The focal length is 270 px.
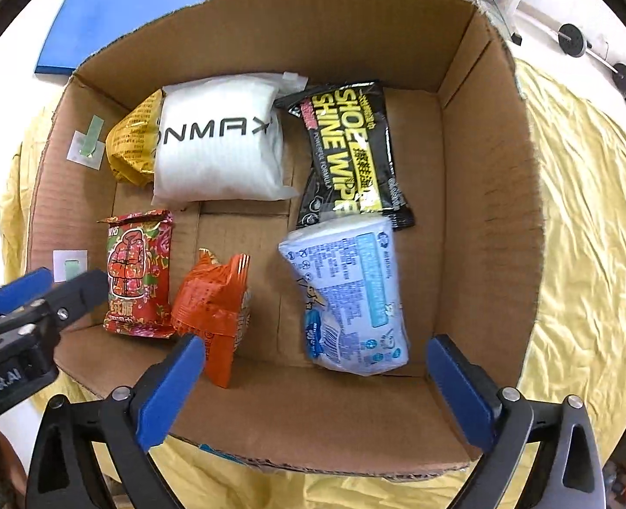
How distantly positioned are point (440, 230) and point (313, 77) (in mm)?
154

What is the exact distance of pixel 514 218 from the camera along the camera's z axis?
0.096m

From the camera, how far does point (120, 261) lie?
183 mm

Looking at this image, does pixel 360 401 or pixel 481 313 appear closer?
pixel 481 313

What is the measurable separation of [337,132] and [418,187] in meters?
0.071

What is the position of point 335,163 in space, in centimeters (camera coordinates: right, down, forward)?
(1.4, -5.8, 16.5)

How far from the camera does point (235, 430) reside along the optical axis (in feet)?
0.355

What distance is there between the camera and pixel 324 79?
18.4cm

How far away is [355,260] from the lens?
133mm

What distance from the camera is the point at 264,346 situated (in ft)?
0.639

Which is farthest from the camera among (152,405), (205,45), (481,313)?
(205,45)

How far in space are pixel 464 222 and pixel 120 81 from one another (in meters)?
0.309

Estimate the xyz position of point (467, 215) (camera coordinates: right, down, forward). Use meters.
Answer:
(0.095, -0.024, 0.146)

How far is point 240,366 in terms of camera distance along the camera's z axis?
0.605ft

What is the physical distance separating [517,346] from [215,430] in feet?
0.470

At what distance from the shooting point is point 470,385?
0.070 m

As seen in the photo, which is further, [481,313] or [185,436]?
[481,313]

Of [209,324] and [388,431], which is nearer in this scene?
[388,431]

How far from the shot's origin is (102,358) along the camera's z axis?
0.145m

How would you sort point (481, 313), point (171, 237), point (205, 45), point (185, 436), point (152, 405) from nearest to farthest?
point (152, 405) < point (185, 436) < point (481, 313) < point (205, 45) < point (171, 237)

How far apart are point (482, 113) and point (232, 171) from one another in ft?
0.513

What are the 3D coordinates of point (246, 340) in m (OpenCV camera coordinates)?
(-0.051, 0.066, 0.197)

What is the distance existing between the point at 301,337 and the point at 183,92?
0.209 meters
